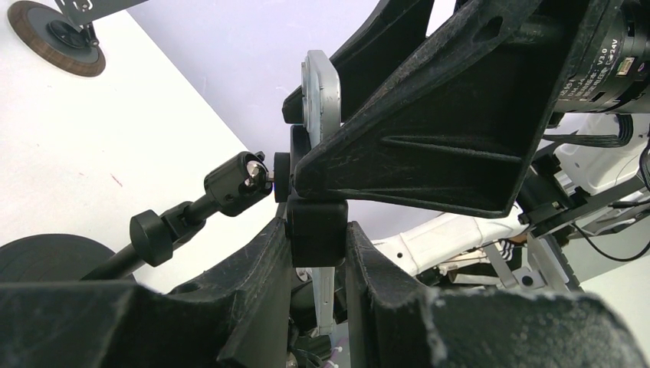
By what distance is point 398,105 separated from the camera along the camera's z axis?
11.0 centimetres

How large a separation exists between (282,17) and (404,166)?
1.831 feet

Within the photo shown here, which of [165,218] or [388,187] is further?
[165,218]

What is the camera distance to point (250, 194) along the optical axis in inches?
6.72

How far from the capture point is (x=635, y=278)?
1991 millimetres

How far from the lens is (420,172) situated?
0.122 m

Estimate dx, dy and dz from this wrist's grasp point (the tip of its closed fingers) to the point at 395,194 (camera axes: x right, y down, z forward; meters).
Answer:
(0.030, -0.014, -0.024)

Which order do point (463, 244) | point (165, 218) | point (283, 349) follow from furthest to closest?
point (463, 244), point (165, 218), point (283, 349)

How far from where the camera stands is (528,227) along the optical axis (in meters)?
0.395

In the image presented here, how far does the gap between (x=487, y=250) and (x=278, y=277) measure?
81.2cm

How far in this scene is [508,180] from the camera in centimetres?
11.8

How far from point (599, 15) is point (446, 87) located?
0.043 m

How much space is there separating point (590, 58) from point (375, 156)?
7.2 centimetres

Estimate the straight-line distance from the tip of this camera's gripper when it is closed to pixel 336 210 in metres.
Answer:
0.021

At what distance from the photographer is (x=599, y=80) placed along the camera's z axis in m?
0.141

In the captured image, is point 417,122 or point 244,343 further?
point 417,122

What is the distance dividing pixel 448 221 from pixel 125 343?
41.7 centimetres

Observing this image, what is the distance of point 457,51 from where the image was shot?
0.335 ft

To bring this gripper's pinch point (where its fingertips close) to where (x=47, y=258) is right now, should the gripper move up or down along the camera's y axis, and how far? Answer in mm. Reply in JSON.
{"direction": "down", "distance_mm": 36}

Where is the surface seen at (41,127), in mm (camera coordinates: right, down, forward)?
(-268, -56, 306)

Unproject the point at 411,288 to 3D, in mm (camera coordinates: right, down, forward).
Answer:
(18, 22, 74)

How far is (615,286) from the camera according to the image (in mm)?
2033

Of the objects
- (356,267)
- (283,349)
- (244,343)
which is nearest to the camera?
(244,343)

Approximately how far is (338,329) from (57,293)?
1.852 ft

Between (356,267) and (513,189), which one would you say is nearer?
(356,267)

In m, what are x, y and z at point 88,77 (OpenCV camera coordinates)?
(-0.286, -0.131, 0.390)

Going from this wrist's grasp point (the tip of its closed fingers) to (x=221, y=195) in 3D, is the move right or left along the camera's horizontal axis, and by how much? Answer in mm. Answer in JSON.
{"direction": "left", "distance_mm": 50}
